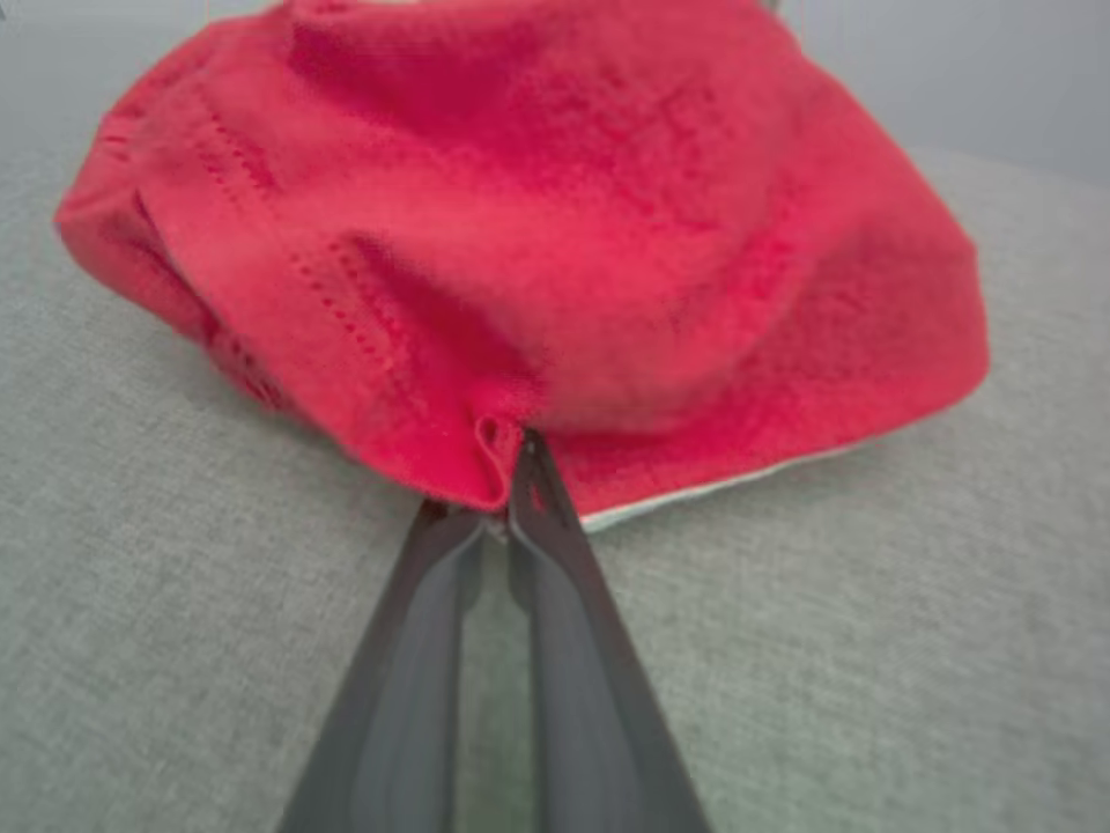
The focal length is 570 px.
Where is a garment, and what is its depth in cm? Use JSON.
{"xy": [491, 215], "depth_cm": 9.1}
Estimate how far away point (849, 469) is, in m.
0.123
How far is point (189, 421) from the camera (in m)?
0.129
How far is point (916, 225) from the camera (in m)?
0.097
